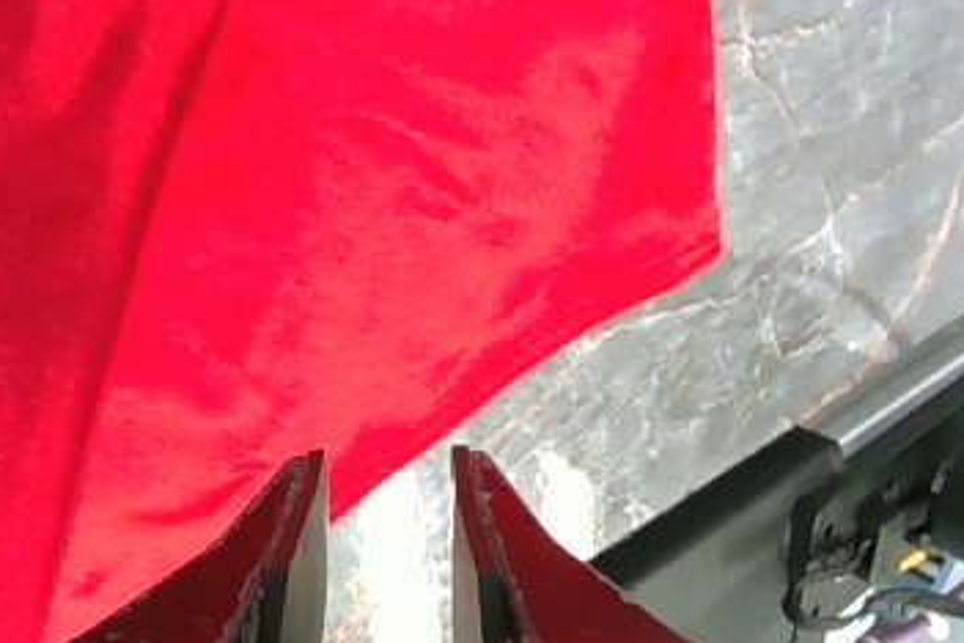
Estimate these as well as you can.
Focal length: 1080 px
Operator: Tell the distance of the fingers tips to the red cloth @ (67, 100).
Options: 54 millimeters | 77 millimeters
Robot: 77 millimeters
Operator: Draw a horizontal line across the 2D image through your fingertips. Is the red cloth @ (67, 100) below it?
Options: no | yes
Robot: no
